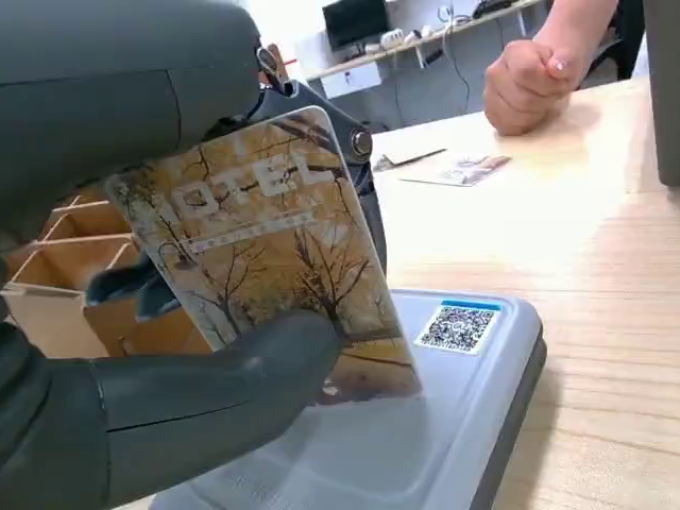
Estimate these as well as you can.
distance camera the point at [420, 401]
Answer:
About 148 millimeters.
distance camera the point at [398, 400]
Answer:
About 151 millimeters.
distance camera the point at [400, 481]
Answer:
About 126 millimeters.
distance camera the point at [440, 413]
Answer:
About 143 millimeters.
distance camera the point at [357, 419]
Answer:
About 150 millimeters.
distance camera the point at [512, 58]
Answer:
About 443 millimeters.
